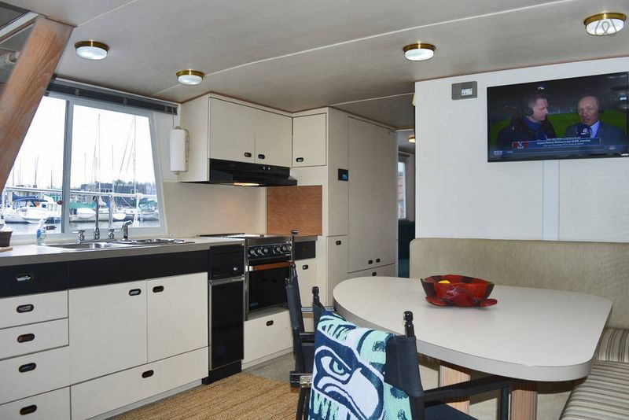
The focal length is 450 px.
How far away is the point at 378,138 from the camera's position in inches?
205

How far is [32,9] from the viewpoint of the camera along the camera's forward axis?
2275 mm

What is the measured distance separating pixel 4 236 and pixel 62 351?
2.95 feet

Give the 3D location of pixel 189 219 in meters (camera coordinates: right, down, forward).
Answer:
(-1.15, 0.08, 4.13)

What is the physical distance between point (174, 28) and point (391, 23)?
3.98 feet

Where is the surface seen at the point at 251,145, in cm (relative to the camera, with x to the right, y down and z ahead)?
(-58, -60, 412)

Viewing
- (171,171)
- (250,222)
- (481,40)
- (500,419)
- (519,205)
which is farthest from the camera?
(250,222)

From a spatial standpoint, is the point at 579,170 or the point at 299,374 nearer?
the point at 299,374

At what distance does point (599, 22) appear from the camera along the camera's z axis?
7.78ft

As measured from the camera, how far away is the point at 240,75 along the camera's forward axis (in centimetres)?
339

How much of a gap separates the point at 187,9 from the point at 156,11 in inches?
6.8

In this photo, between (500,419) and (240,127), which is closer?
(500,419)

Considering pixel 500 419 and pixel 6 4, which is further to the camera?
pixel 6 4

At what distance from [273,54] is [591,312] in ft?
7.59

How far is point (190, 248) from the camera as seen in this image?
321cm

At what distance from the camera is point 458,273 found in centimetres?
317

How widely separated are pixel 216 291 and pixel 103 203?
48.3 inches

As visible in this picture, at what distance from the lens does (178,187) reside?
160 inches

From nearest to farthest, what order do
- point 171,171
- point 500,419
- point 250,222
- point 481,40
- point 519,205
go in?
point 500,419
point 481,40
point 519,205
point 171,171
point 250,222

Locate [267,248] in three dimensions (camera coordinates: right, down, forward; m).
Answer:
(-0.40, 0.33, 3.86)

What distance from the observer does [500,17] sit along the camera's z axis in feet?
7.79

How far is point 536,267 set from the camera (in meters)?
2.94

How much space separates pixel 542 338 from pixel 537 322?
0.22 meters
